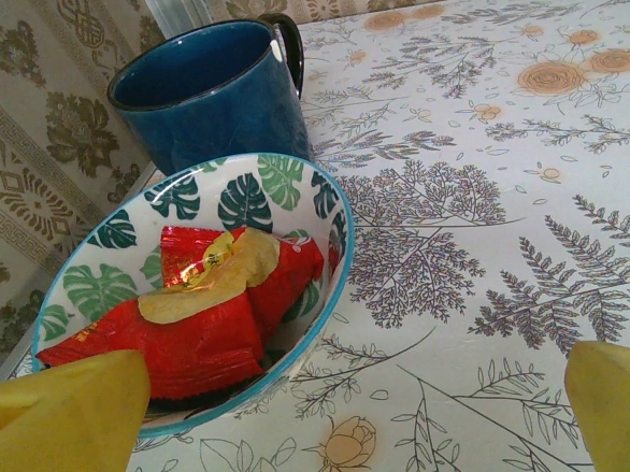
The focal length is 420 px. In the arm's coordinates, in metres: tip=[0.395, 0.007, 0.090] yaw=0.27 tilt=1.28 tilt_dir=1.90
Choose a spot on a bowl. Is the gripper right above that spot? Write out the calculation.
Bowl: at (244, 201)
Where the gripper would land: (401, 466)
Error right in the image ≈ -0.060 m
Error up in the image ≈ 0.106 m
Image right, in the arm's axes = (cos(yaw), sin(yaw)) = (cos(0.27), sin(0.27)) = (0.964, 0.267)
Image up, in the arm's axes = (-sin(yaw), cos(yaw)) = (-0.267, 0.964)
Move = error right × image right + error up × image up = -0.060 × (0.964, 0.267) + 0.106 × (-0.267, 0.964) = (-0.086, 0.086) m
Goal = tip + move = (0.395, 0.007) + (-0.086, 0.086) = (0.309, 0.093) m
Distance to move = √((-0.086)² + 0.086²) = 0.122 m
Lined up (within 0.02 m)? 0.122 ≥ 0.02, so no
